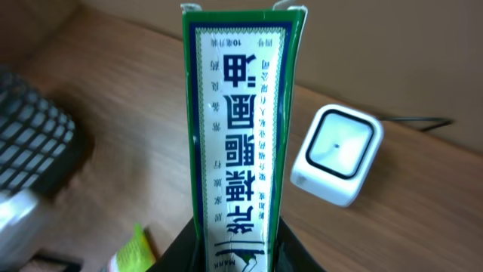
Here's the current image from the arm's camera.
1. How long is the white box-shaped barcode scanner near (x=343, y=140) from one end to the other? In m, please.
0.137 m
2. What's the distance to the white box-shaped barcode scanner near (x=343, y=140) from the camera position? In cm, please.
33.3 cm
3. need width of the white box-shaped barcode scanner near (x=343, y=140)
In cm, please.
9.0 cm
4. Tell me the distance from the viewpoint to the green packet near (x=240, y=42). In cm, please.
6.0 cm
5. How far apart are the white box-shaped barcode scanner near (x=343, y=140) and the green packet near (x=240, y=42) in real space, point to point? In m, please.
0.308 m
